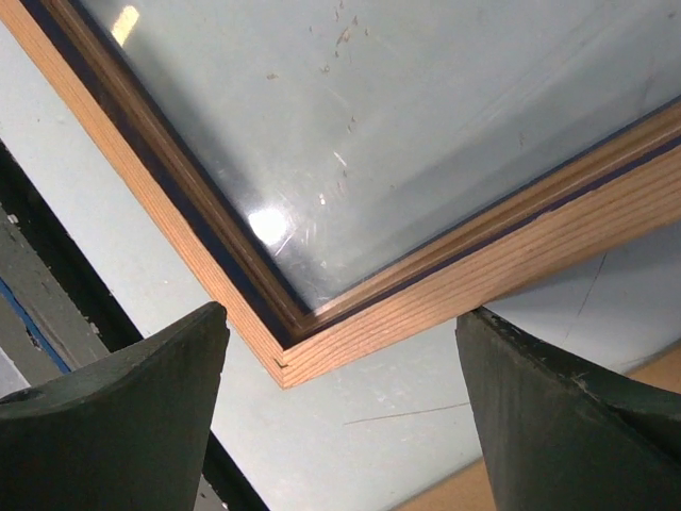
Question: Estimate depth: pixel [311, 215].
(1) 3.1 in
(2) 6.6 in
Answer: 2

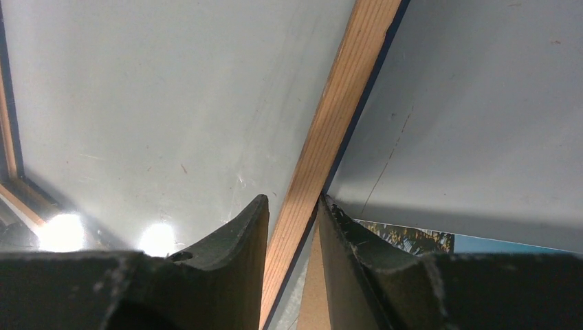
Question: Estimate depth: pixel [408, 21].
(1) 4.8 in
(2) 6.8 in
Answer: 1

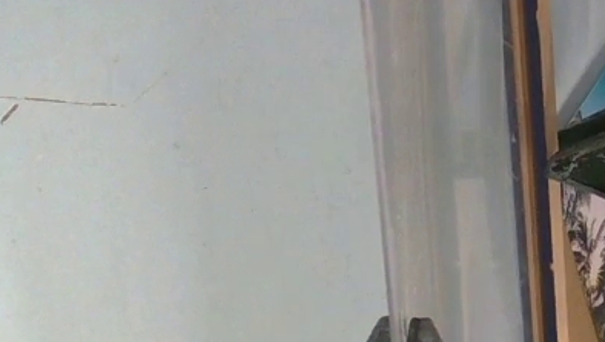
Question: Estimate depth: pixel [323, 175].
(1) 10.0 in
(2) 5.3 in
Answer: 1

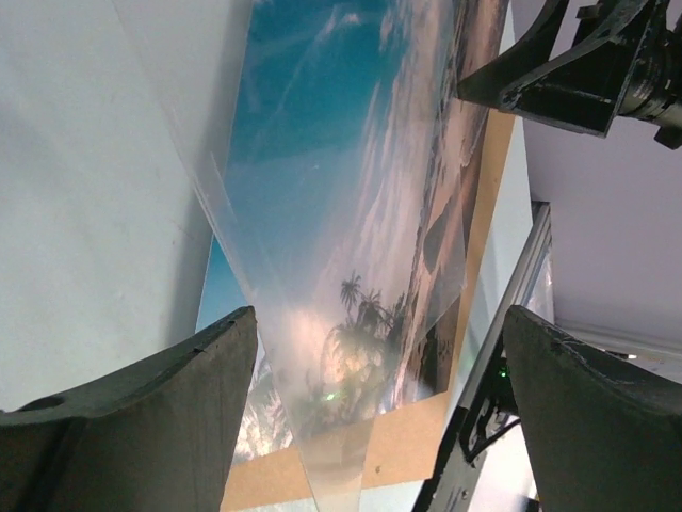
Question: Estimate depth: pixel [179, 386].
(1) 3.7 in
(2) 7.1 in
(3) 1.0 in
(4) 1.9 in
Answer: 1

